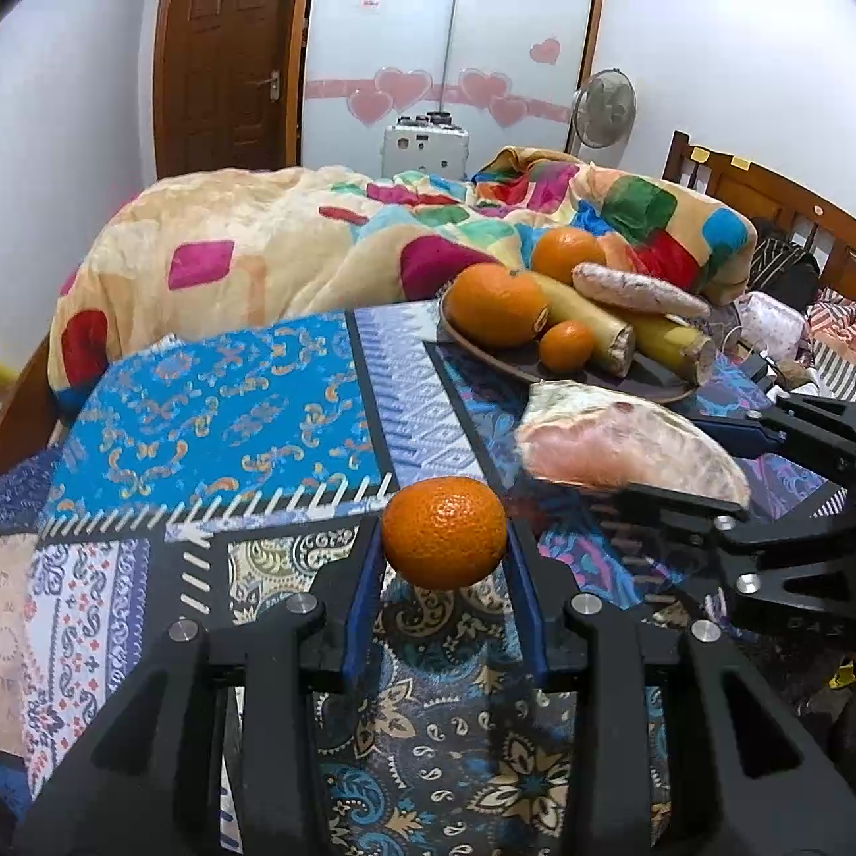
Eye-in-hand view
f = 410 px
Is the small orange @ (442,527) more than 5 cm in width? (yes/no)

no

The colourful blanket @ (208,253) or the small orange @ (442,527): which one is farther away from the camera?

the colourful blanket

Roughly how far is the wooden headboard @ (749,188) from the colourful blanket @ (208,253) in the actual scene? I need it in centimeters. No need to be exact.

about 164 cm

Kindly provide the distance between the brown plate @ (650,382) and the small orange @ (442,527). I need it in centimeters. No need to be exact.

about 21 cm

